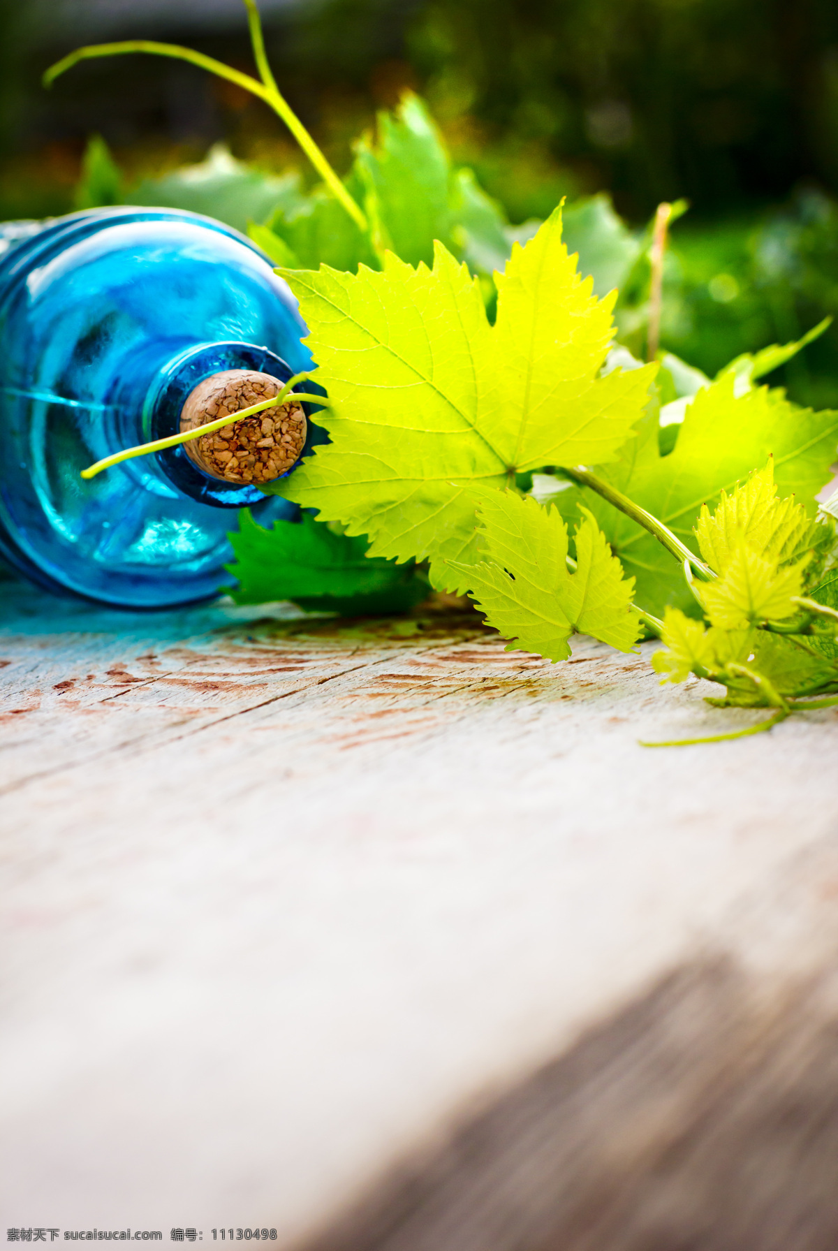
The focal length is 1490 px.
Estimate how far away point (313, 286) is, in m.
0.24
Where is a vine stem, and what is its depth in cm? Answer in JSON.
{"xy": [204, 429], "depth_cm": 24.5}
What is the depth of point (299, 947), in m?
0.18
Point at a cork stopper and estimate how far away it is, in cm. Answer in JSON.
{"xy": [246, 436], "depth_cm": 26.1}
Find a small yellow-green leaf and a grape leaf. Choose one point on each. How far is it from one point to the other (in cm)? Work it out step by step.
Small yellow-green leaf: pixel (547, 580), depth ≈ 24.6 cm
Grape leaf: pixel (455, 390), depth ≈ 24.9 cm
Difference in the image plane ≈ 3.5 cm
Depth difference = 24.9 − 24.6 = 0.3 cm
Total distance = √(difference in the image plane² + depth difference²) = √(3.5² + 0.3²) = 3.5 cm
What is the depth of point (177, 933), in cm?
18.2
